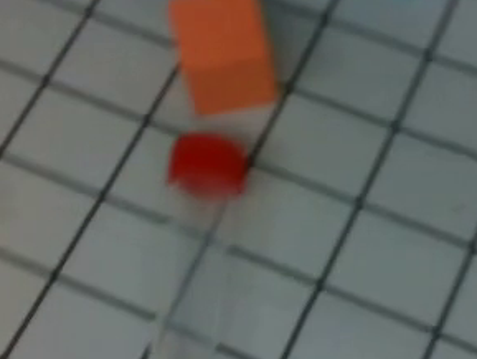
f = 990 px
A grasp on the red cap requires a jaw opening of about 3.2 cm.
